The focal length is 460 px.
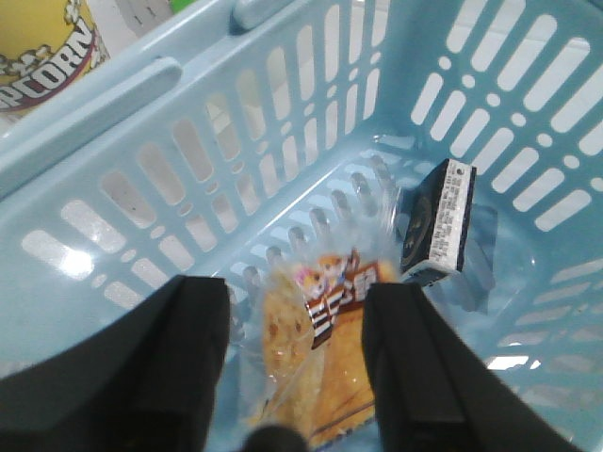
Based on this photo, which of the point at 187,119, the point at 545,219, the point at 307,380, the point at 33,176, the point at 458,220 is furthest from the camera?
the point at 545,219

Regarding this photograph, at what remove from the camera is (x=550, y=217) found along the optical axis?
0.301 meters

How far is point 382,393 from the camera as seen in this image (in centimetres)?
9.2

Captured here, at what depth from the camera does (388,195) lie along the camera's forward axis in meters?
0.353

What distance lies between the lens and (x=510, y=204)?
0.324 meters

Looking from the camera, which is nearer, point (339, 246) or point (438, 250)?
point (438, 250)

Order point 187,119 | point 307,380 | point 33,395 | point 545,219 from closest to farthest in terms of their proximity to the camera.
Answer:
point 33,395 → point 187,119 → point 307,380 → point 545,219

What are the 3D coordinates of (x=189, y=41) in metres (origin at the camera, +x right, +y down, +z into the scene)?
(-0.046, -0.066, 0.189)

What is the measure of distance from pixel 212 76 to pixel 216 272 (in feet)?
0.554

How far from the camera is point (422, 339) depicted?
9.2 cm

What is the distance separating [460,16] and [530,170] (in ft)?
0.347

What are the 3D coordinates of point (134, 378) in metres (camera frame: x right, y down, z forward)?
(-0.028, 0.029, 0.079)

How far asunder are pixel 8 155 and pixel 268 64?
116 mm

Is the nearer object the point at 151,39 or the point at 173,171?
the point at 151,39

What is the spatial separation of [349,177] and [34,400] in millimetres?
307

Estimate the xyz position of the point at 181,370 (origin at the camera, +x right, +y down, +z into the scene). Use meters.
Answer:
(-0.021, 0.029, 0.082)

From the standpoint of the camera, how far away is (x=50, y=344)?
0.686 ft

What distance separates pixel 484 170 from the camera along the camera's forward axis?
325 millimetres

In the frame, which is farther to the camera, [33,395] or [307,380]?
[307,380]

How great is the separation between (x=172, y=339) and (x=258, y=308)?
0.774 ft

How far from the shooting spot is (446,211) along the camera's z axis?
11.29 inches

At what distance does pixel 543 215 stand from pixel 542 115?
74 millimetres

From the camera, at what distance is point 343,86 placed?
0.291 metres
